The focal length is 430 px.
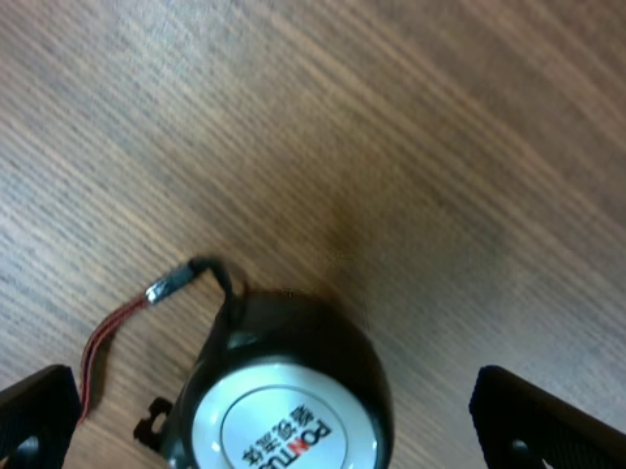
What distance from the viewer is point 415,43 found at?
0.12 m

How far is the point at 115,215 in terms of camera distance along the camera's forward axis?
4.79 inches

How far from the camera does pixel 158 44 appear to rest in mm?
111

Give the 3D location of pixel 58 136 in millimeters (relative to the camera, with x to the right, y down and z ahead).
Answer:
(-73, -28, 114)

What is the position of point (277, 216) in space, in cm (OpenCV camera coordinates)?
(-1.1, -0.5, 12.6)

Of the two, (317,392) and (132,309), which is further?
(132,309)

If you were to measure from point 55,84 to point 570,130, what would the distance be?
0.15 m

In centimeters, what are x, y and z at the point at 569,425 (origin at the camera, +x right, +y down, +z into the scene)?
(4.0, 3.0, 7.0)

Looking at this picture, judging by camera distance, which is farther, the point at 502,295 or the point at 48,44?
the point at 502,295

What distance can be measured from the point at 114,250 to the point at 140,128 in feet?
0.12

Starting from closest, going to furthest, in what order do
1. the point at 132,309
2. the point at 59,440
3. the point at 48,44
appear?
the point at 59,440 < the point at 48,44 < the point at 132,309

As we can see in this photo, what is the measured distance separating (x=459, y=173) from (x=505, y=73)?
29 millimetres

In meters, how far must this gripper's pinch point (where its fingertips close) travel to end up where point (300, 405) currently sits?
0.009

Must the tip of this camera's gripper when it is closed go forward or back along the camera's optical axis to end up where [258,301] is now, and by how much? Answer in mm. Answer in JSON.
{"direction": "forward", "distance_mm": 23}

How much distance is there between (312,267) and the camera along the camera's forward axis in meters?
0.13

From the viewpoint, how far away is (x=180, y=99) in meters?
0.12

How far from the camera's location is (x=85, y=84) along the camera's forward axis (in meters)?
0.11

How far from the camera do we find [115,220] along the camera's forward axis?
122 mm

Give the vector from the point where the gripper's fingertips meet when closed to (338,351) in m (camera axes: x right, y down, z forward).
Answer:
(0.015, -0.006, 0.007)

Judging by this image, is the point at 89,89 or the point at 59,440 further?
the point at 89,89

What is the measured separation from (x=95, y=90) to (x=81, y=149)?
0.02m

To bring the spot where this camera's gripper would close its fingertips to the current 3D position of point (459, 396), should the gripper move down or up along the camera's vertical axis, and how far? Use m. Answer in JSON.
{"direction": "down", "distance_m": 0.021}

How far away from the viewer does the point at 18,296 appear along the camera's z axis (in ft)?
0.41

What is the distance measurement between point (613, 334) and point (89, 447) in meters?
0.18

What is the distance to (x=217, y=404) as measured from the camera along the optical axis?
0.10 metres

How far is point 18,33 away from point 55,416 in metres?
0.10

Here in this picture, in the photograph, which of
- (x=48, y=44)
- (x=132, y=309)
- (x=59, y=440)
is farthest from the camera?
(x=132, y=309)
